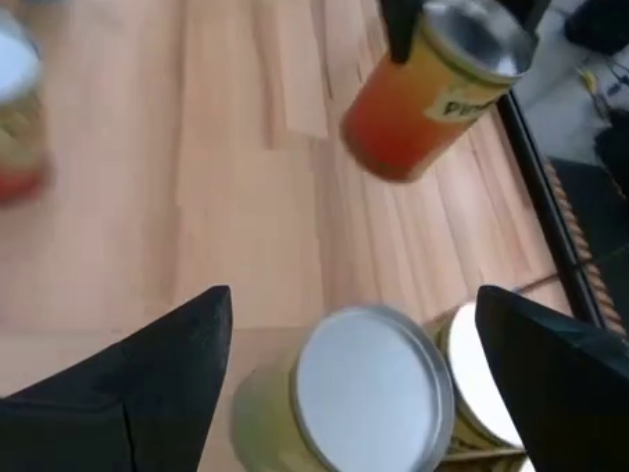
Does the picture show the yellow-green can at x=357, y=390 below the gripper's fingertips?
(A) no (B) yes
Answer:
(B) yes
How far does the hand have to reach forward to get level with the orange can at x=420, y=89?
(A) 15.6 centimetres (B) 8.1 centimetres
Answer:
(A) 15.6 centimetres
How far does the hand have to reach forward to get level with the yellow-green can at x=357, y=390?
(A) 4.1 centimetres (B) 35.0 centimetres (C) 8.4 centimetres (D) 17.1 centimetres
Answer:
(A) 4.1 centimetres
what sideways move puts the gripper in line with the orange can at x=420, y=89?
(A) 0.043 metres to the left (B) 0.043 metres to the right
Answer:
(B) 0.043 metres to the right
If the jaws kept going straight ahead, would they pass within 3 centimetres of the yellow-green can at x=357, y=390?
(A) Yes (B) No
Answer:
(B) No
